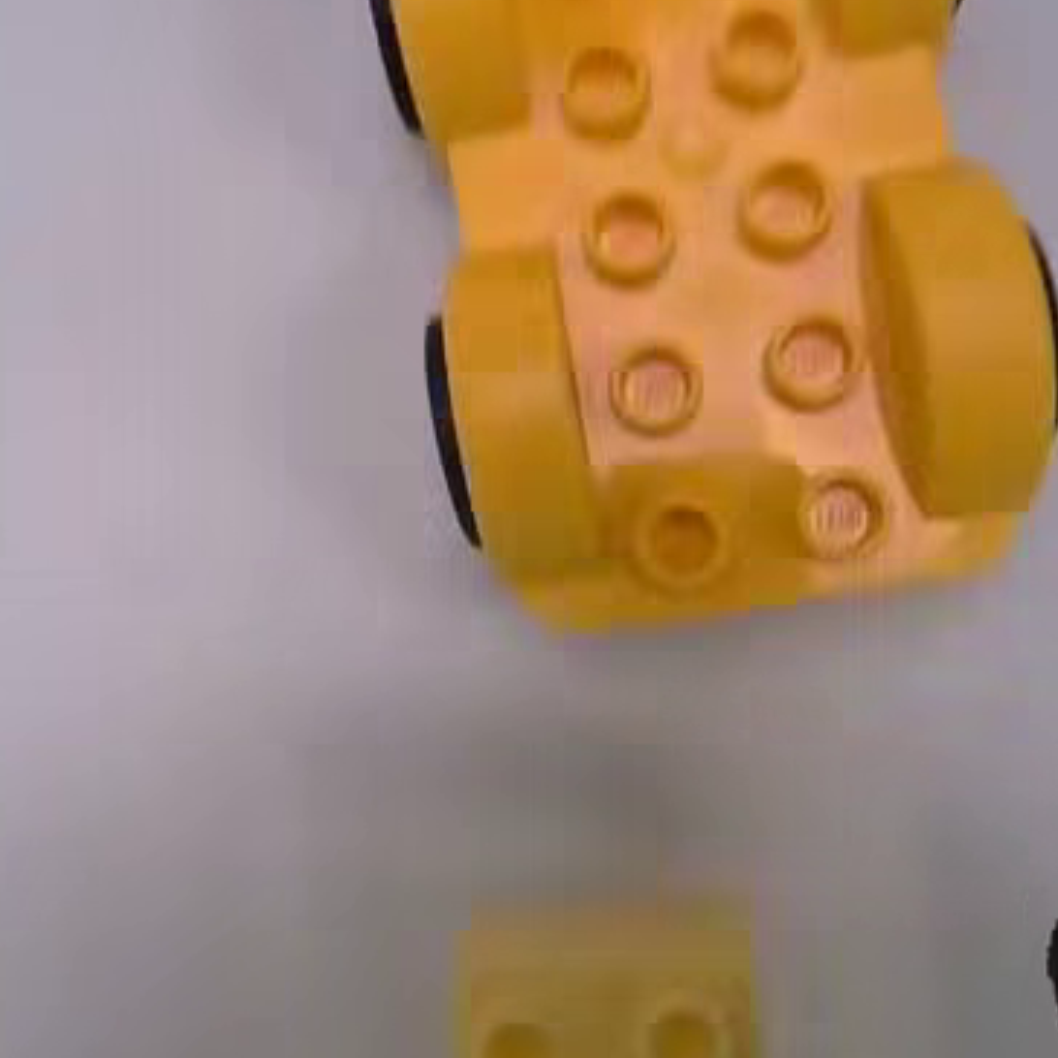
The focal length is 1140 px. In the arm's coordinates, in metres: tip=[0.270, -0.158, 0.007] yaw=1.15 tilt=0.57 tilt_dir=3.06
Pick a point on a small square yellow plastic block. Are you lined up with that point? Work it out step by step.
Small square yellow plastic block: pixel (608, 1050)
Spot straight below the gripper: (575, 837)
Gap right in the image ≈ 0.006 m
Gap up in the image ≈ -0.017 m
Image right, in the arm's axes = (cos(yaw), sin(yaw)) = (cos(1.15), sin(1.15)) = (0.408, 0.913)
Image up, in the arm's axes = (-sin(yaw), cos(yaw)) = (-0.913, 0.408)
Move = gap right × image right + gap up × image up = 0.006 × (0.408, 0.913) + (-0.017) × (-0.913, 0.408) = (0.018, -0.001) m
Goal = tip + move = (0.270, -0.158) + (0.018, -0.001) = (0.288, -0.159) m
Distance to move = √(0.018² + (-0.001)²) = 0.018 m
Lined up (within 0.02 m)? 0.018 < 0.02, so yes
